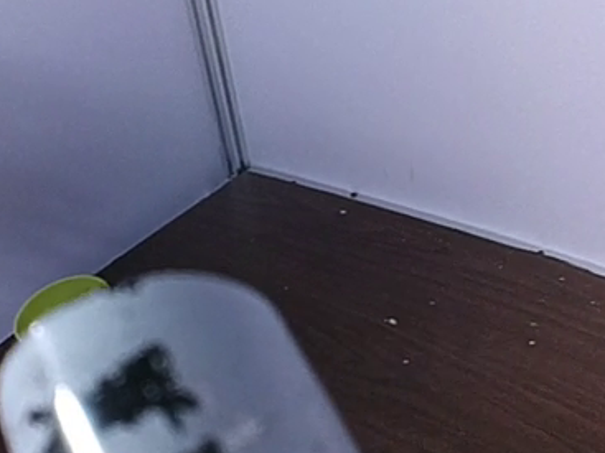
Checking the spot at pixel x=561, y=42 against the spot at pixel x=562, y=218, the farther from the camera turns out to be the spot at pixel x=562, y=218.
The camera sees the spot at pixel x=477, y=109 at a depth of 0.594 m.
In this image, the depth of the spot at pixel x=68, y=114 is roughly 0.648 m.
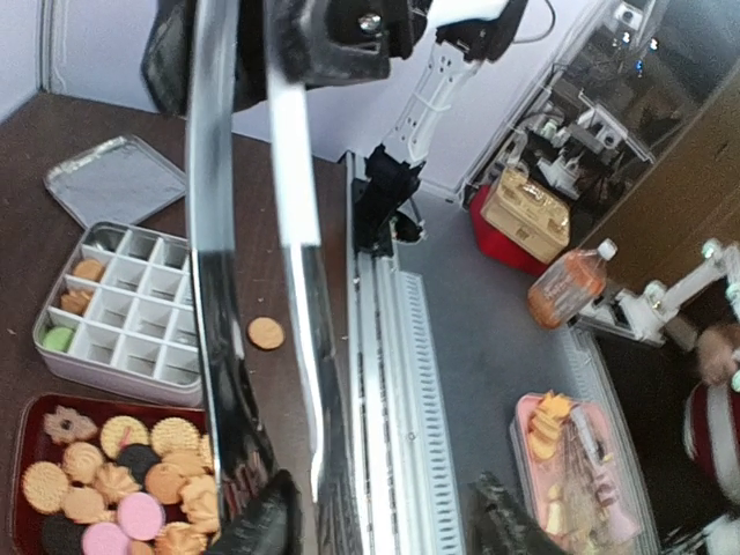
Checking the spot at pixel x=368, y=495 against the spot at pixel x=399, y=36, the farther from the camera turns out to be the spot at pixel x=368, y=495.
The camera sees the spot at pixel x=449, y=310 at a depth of 0.629 m.
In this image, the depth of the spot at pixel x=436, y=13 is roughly 0.269 m.
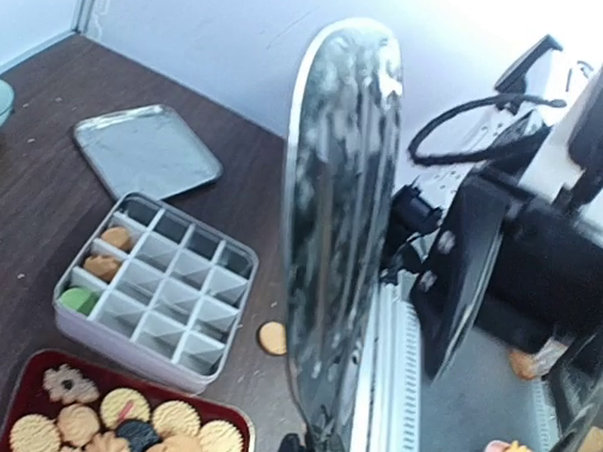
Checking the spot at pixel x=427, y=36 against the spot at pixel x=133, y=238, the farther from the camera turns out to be the spot at pixel x=427, y=36.
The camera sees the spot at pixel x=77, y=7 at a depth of 0.694 m.
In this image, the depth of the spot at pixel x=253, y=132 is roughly 0.761 m.
